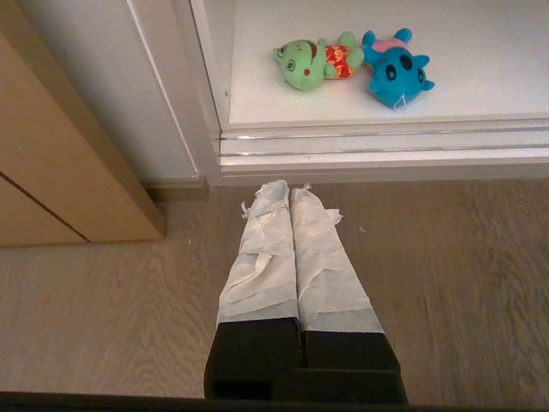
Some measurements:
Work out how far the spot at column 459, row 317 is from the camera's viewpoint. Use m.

About 0.714 meters.

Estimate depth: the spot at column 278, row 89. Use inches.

The camera is 34.0 inches from the spot at column 278, row 89.

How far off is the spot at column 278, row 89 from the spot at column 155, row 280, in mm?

507 millimeters or so.

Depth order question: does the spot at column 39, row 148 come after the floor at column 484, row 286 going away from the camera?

nope

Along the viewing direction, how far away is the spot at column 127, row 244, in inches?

31.0 inches.

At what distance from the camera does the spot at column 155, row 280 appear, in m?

About 0.752 meters.

